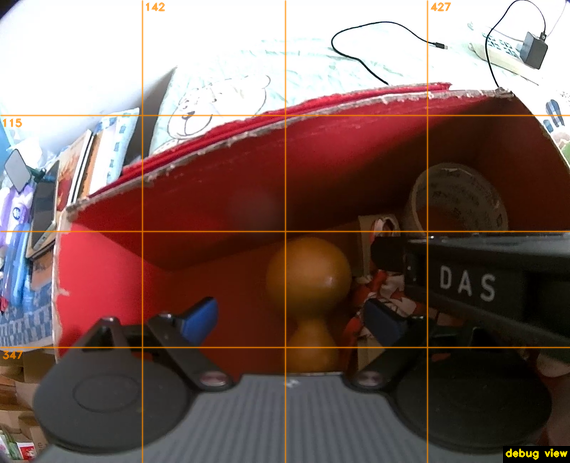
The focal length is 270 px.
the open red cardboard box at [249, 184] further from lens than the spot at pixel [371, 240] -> no
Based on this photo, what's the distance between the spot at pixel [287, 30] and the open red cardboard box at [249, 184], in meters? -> 0.453 m
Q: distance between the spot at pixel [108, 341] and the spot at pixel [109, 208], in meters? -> 0.076 m
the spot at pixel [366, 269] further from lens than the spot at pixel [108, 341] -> yes
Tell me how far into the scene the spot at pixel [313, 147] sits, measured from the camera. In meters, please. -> 0.129 m
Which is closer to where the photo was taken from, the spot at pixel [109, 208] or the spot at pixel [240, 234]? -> the spot at pixel [109, 208]
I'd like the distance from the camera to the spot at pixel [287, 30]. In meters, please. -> 0.404 m
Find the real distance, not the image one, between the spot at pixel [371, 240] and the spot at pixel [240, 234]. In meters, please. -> 0.093 m
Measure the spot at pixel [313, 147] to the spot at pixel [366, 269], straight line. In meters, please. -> 0.090 m
